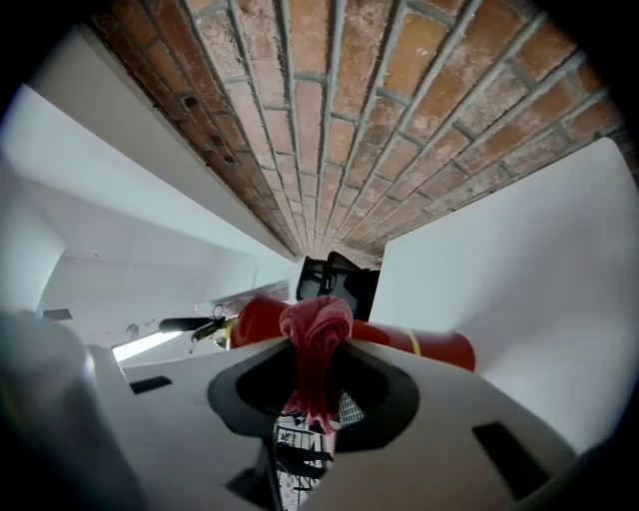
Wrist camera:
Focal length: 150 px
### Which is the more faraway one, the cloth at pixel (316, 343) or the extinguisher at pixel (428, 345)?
The extinguisher.

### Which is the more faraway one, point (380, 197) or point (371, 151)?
Point (380, 197).

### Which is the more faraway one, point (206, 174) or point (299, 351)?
Point (206, 174).

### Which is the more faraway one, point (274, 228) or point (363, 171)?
Point (274, 228).

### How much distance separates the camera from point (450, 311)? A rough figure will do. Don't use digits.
Ten inches.

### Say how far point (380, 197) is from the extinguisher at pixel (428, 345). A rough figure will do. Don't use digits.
Fifteen inches.

